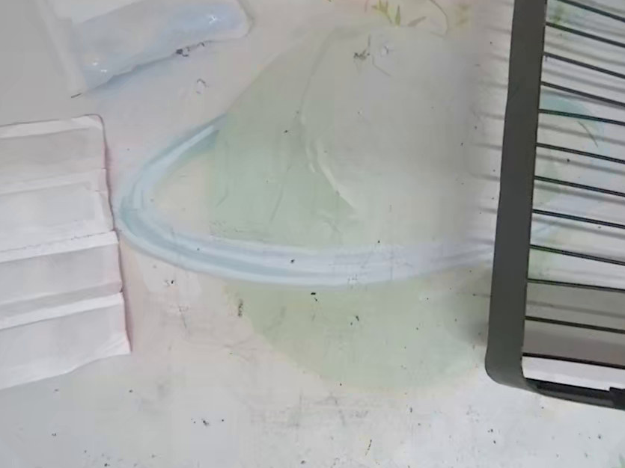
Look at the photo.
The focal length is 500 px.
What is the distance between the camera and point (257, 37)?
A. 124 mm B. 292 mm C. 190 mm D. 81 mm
B
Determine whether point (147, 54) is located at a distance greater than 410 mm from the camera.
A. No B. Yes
A
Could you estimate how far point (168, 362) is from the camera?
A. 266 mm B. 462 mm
A
